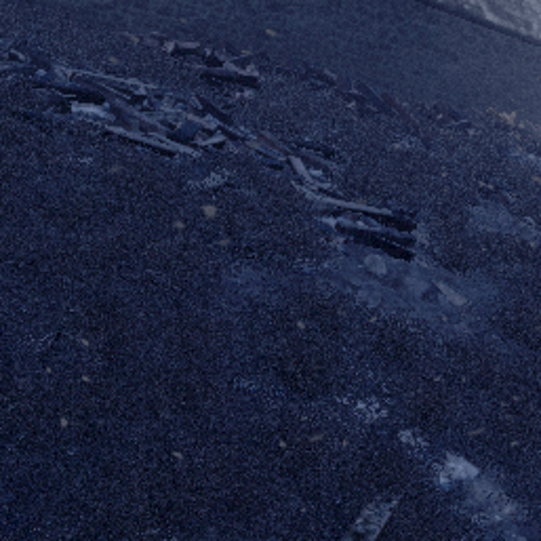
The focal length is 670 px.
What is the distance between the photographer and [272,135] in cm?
1095

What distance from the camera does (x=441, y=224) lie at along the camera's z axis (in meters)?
9.75

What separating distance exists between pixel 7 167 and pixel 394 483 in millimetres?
4550

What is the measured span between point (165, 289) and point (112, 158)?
9.12 feet

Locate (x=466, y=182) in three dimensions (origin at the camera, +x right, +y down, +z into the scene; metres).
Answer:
(3.53, -1.58, 12.09)

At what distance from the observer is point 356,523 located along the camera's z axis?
12.1 ft

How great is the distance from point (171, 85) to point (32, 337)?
27.1 feet

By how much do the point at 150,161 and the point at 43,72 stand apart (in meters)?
4.29

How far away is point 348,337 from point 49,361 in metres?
2.62

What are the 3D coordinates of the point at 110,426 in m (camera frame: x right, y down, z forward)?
(-0.92, 0.90, 3.87)

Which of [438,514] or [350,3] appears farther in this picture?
[350,3]

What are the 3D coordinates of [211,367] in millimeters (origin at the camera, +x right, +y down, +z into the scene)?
(-437, 730, 5023)

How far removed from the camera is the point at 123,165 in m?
7.39

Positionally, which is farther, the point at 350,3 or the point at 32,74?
the point at 350,3

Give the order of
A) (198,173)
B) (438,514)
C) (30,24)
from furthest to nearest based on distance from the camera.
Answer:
(30,24) → (198,173) → (438,514)

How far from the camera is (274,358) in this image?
5.20 m

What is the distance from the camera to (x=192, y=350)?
4996mm

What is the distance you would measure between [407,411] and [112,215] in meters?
3.23

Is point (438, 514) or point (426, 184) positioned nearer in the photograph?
point (438, 514)

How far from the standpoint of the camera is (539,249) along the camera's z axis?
903cm

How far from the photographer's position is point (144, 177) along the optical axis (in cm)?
686

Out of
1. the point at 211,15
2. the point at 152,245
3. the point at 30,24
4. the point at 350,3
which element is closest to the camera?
the point at 152,245

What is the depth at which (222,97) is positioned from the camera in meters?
11.7
